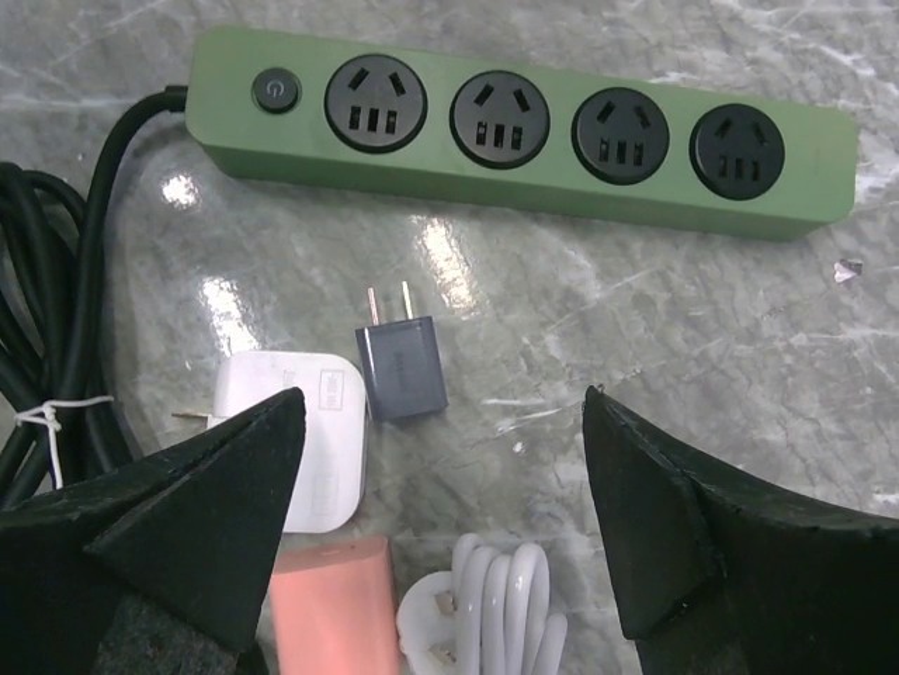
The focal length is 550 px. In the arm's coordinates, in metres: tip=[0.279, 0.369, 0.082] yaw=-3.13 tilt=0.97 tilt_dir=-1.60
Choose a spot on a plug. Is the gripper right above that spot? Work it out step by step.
Plug: at (398, 350)
Spot straight below the gripper: (438, 399)
Error right in the image ≈ -0.014 m
Error up in the image ≈ 0.017 m
Image right, in the arm's axes = (cos(yaw), sin(yaw)) = (cos(-3.13), sin(-3.13)) = (-1.000, -0.012)
Image up, in the arm's axes = (-sin(yaw), cos(yaw)) = (0.012, -1.000)
Move = error right × image right + error up × image up = -0.014 × (-1.000, -0.012) + 0.017 × (0.012, -1.000) = (0.014, -0.017) m
Target = tip + move = (0.279, 0.369) + (0.014, -0.017) = (0.293, 0.352) m
Length of the move = √(0.014² + (-0.017)²) = 0.022 m
Lined up (within 0.02 m)? 0.022 ≥ 0.02, so no
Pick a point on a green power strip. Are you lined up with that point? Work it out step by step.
Green power strip: at (273, 97)
Spot straight below the gripper: (438, 399)
Error right in the image ≈ -0.059 m
Error up in the image ≈ 0.105 m
Image right, in the arm's axes = (cos(yaw), sin(yaw)) = (cos(-3.13), sin(-3.13)) = (-1.000, -0.012)
Image up, in the arm's axes = (-sin(yaw), cos(yaw)) = (0.012, -1.000)
Move = error right × image right + error up × image up = -0.059 × (-1.000, -0.012) + 0.105 × (0.012, -1.000) = (0.060, -0.104) m
Target = tip + move = (0.279, 0.369) + (0.060, -0.104) = (0.339, 0.265) m
Length of the move = √(0.060² + (-0.104)²) = 0.120 m
Lined up (within 0.02 m)? 0.120 ≥ 0.02, so no
